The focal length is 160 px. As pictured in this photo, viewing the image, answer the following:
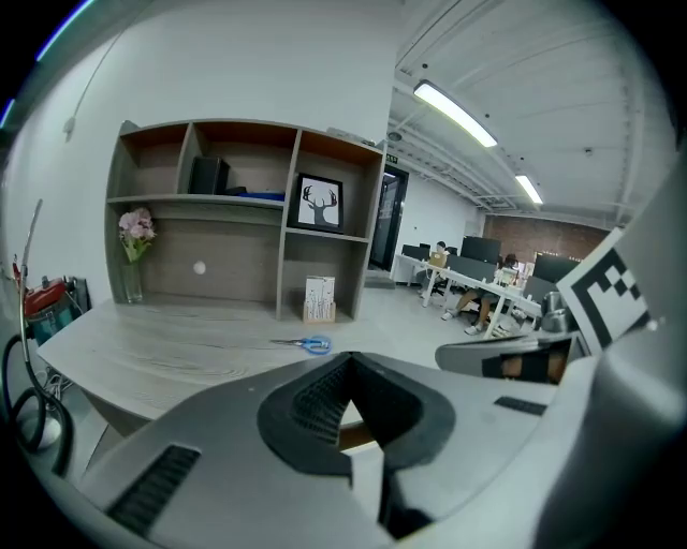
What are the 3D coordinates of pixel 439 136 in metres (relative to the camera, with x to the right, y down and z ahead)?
(1.478, -2.172, 1.895)

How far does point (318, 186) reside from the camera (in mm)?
488

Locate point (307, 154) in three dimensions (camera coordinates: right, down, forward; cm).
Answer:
(-12.8, -39.7, 46.3)

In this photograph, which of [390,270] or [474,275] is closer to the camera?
[474,275]

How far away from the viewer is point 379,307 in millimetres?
2351

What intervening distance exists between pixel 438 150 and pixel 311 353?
344.6cm

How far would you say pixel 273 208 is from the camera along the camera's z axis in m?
0.453

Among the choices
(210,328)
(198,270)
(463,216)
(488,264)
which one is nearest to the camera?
(210,328)

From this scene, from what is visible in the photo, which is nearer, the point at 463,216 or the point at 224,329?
the point at 224,329

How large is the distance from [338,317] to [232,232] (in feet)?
1.523

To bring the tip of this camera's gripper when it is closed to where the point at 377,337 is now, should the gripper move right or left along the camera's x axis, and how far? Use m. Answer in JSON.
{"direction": "right", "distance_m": 0.087}

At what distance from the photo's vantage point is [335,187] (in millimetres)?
511

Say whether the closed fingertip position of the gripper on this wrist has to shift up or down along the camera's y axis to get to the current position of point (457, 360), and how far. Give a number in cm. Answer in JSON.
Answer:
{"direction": "down", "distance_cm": 2.3}

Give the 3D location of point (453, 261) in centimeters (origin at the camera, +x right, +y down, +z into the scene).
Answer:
(161.6, -18.8, 217.8)

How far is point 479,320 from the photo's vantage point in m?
1.972

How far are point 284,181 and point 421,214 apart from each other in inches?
146.08

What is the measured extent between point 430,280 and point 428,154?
245.7 cm

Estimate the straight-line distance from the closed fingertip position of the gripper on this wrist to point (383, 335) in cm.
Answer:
41.3

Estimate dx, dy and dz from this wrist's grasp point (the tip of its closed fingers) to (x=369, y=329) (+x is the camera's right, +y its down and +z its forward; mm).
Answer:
(69, 129, 395)

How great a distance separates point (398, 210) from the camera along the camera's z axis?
3.364 meters

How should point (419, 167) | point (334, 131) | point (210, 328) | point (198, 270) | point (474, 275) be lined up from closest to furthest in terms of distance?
point (210, 328)
point (334, 131)
point (198, 270)
point (474, 275)
point (419, 167)

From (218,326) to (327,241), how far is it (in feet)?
1.435

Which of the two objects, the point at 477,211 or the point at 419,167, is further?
the point at 477,211

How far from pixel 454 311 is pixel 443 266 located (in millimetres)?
812

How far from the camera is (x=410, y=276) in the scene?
3.623m

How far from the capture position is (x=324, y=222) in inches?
18.42

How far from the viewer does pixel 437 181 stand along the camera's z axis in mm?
3330
